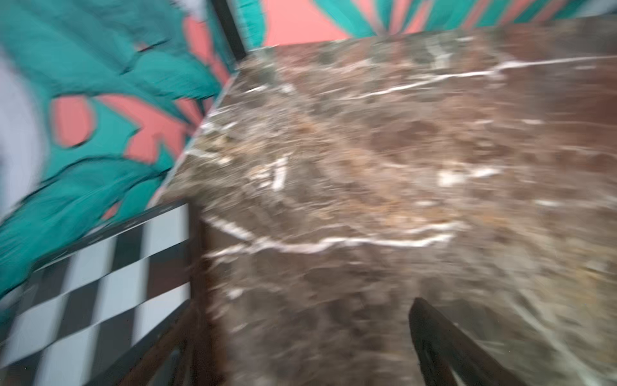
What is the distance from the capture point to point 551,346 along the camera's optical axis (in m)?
0.12

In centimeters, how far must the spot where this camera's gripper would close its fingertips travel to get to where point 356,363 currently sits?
6.7

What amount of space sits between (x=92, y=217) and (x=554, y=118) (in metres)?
0.48

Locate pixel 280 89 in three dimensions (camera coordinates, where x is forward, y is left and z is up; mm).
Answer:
(301, 31, 127)

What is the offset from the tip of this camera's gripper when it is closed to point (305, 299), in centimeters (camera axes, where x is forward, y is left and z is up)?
(5.9, -0.2, -2.5)

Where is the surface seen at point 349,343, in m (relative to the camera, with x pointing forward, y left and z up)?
(0.135, -0.029, -0.092)

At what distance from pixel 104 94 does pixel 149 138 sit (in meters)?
0.07

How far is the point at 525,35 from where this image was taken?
254 millimetres

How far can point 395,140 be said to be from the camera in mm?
213

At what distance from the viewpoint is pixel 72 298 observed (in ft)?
0.55

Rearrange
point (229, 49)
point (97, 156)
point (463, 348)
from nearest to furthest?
point (463, 348) < point (97, 156) < point (229, 49)

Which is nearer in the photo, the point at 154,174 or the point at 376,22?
the point at 154,174

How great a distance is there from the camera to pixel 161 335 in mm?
73

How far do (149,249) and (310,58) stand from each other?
12.28 inches

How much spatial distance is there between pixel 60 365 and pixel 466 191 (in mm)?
309

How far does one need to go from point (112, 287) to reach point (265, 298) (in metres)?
0.12

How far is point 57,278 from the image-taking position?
0.596 ft

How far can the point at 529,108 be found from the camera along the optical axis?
199 mm

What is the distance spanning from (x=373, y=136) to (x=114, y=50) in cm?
31.7

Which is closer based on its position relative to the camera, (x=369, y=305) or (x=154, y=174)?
(x=369, y=305)

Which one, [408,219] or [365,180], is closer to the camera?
[408,219]

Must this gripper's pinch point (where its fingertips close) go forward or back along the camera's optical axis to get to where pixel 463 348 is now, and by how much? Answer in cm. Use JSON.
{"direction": "back", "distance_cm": 3.0}

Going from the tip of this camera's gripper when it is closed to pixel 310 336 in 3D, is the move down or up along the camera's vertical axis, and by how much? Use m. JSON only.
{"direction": "down", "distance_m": 0.041}

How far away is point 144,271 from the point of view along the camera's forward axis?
0.553 feet

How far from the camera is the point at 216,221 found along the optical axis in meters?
0.21

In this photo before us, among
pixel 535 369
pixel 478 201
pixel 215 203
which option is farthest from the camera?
pixel 215 203

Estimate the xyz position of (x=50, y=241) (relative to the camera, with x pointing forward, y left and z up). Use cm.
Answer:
(21.8, 25.5, -5.1)
